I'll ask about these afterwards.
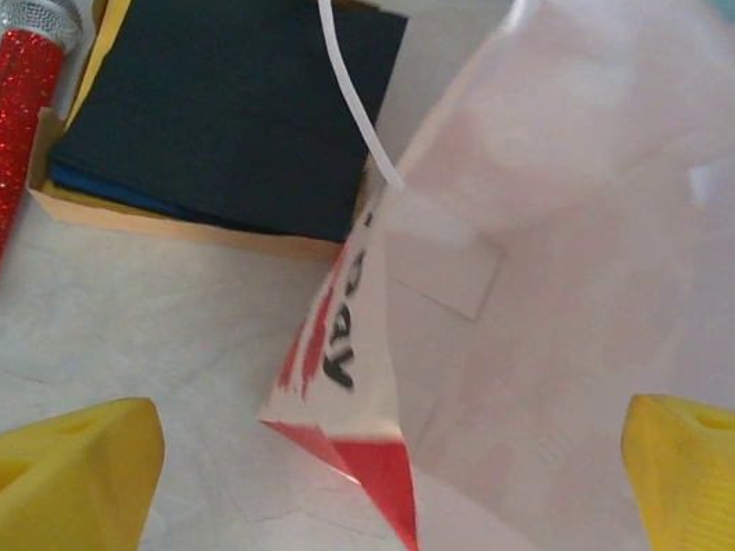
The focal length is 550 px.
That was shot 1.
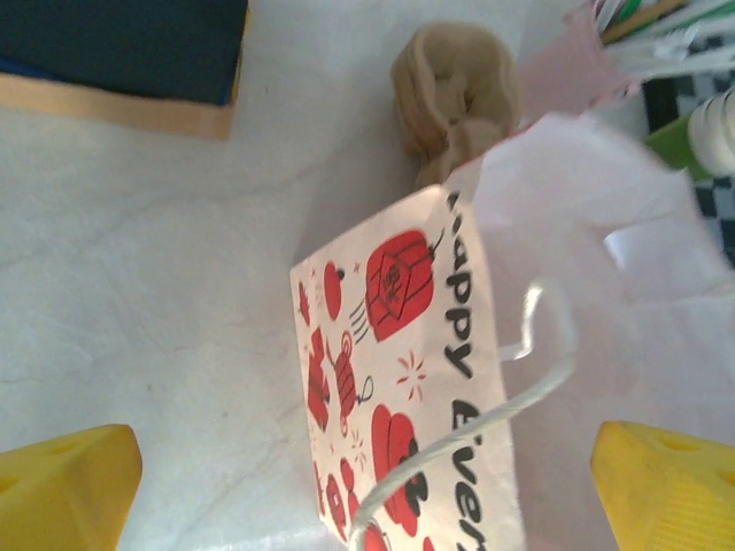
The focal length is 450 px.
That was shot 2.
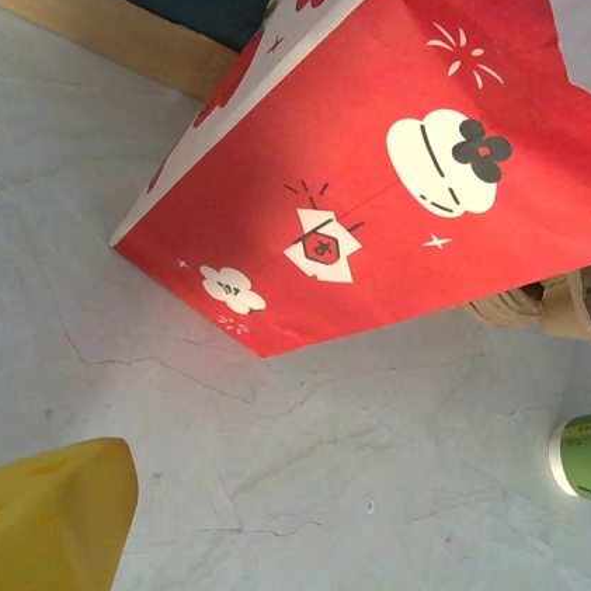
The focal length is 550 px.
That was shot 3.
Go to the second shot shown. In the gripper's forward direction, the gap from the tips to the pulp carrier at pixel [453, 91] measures 15.6 inches.
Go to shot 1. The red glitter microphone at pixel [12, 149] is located 14.3 inches from the end effector's fingertips.
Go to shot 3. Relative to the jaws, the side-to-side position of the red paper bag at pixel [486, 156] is 1.3 inches to the right.
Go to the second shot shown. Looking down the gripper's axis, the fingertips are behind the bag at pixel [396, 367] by 3.9 inches.
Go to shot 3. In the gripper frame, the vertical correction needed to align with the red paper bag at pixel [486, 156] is 1.2 inches up.
